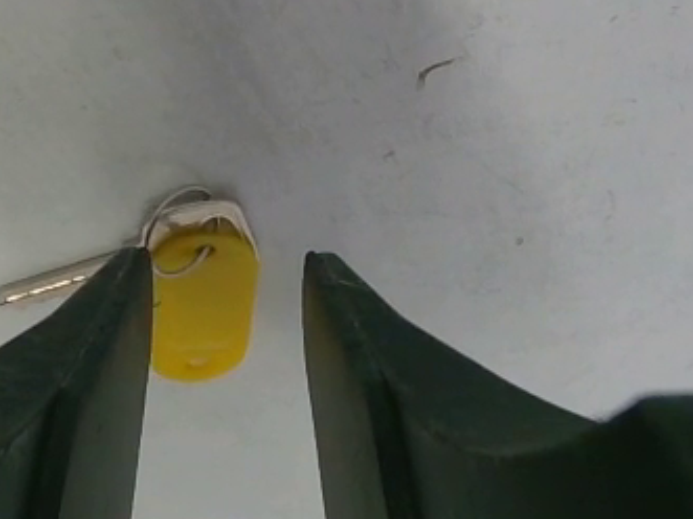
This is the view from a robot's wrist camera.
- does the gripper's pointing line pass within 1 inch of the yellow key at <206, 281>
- yes
